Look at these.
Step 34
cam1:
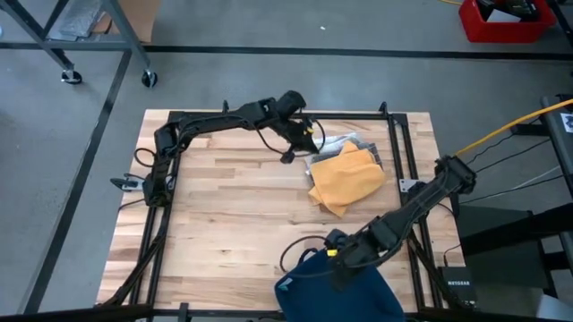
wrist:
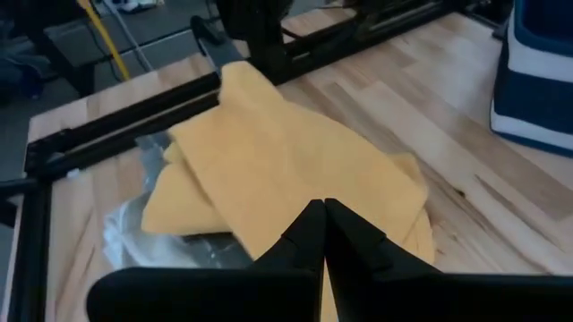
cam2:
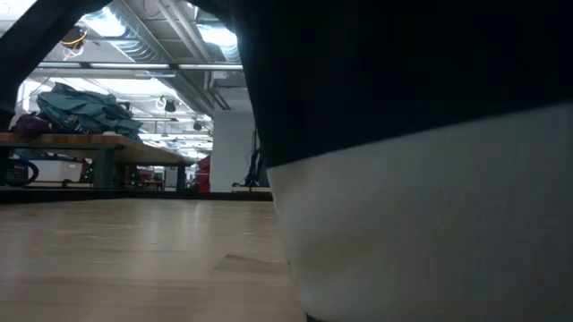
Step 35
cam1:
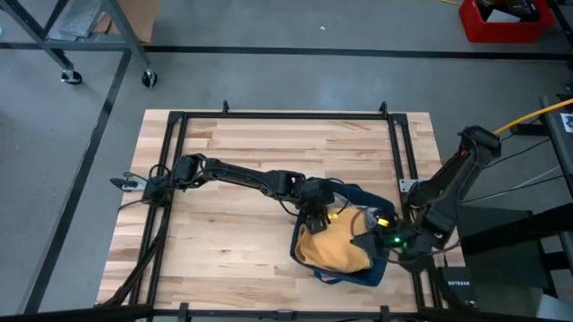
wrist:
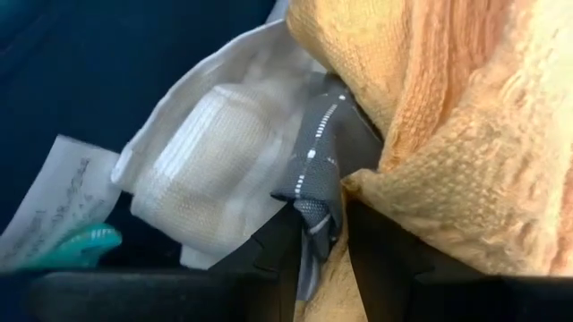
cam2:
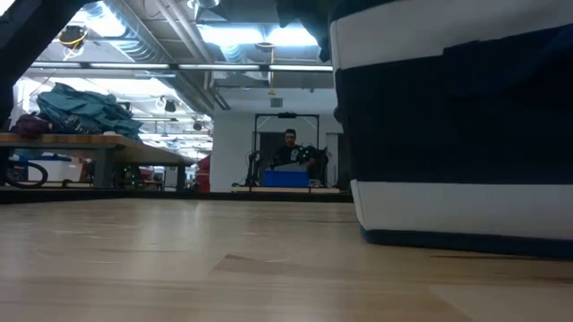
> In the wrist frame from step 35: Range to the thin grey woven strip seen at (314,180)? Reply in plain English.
Its depth is about 99 millimeters.
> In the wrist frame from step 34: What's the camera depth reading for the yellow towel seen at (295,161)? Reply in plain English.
254 millimeters.
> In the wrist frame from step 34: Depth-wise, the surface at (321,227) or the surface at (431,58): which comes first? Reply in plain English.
Going with the surface at (321,227).
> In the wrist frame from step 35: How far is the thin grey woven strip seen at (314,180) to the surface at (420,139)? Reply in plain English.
approx 39 millimeters
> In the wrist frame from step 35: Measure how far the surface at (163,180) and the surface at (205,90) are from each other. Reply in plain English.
About 45 millimeters.
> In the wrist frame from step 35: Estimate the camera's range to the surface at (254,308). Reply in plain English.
It's roughly 39 millimeters from the lens.
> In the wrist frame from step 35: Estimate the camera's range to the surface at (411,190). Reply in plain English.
Roughly 89 millimeters from the viewpoint.
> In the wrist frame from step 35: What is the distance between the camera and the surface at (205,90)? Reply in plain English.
It's roughly 133 millimeters from the lens.
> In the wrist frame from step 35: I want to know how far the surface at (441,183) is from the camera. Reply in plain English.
Its depth is about 86 millimeters.
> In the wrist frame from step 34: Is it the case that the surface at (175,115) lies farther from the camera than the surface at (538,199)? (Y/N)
Y.
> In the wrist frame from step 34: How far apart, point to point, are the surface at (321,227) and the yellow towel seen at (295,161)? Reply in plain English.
About 176 millimeters, straight-line.
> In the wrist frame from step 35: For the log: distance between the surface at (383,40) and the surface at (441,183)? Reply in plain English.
About 58 millimeters apart.
